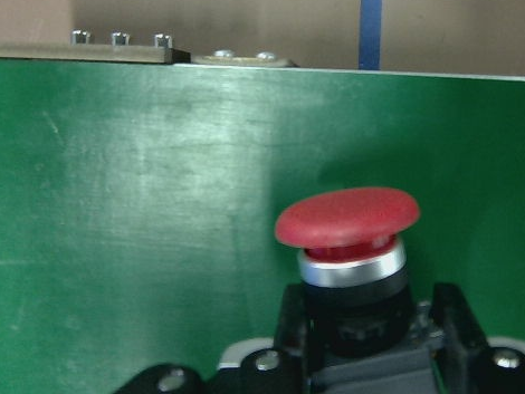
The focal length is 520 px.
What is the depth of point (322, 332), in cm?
13.0
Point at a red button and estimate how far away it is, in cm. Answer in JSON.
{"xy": [344, 220], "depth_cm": 13.5}
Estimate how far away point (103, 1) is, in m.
0.241
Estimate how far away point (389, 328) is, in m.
0.130
